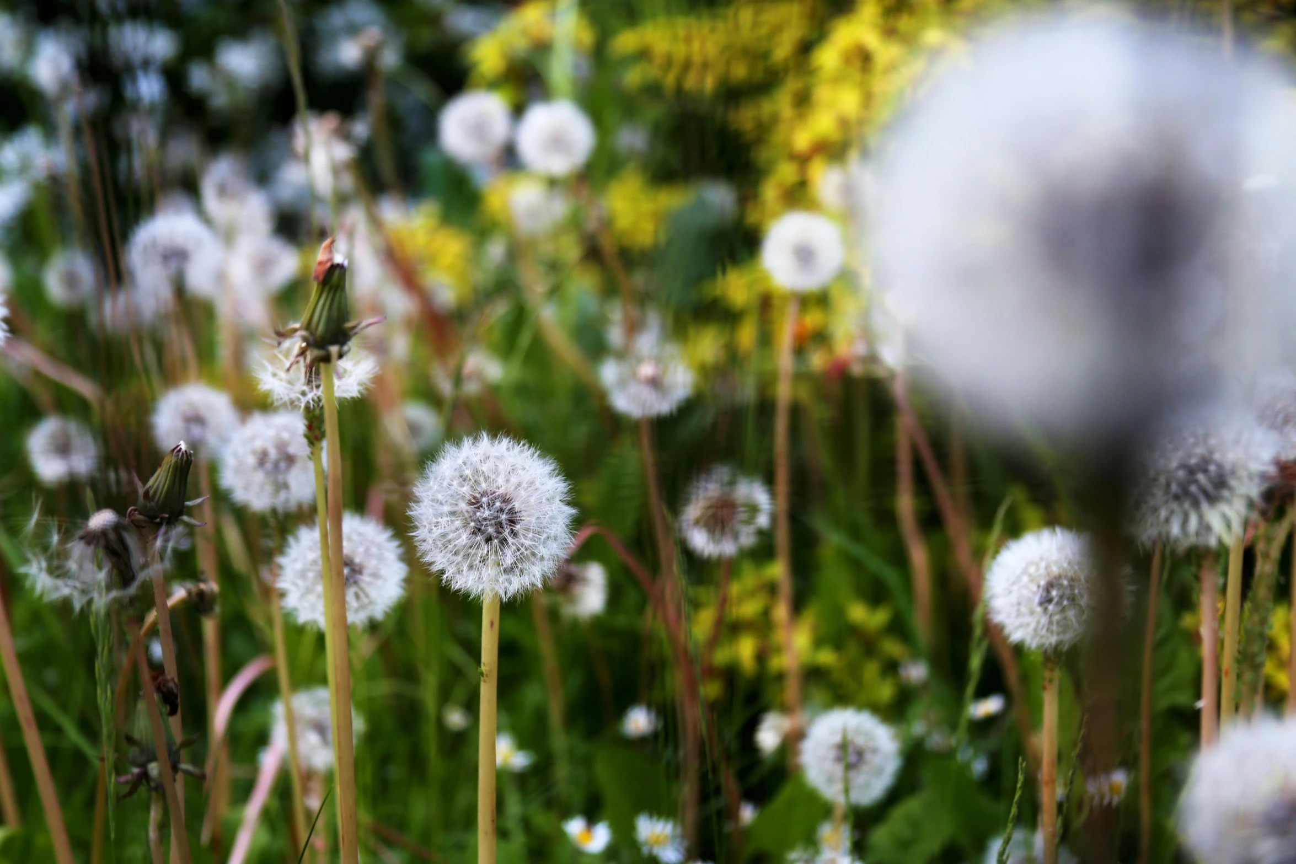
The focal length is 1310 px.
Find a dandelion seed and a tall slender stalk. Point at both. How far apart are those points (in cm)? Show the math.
Dandelion seed: pixel (491, 517), depth ≈ 34.2 cm
Tall slender stalk: pixel (786, 527), depth ≈ 57.6 cm
Offset across the image ≈ 10.3 cm
Depth offset = 57.6 - 34.2 = 23.4 cm
Distance = sqrt(offset across the image^2 + depth offset^2) = sqrt(10.3^2 + 23.4^2) = 25.6 cm
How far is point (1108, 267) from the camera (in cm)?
27.0
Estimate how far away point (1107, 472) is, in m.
0.27
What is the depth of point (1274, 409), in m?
0.38
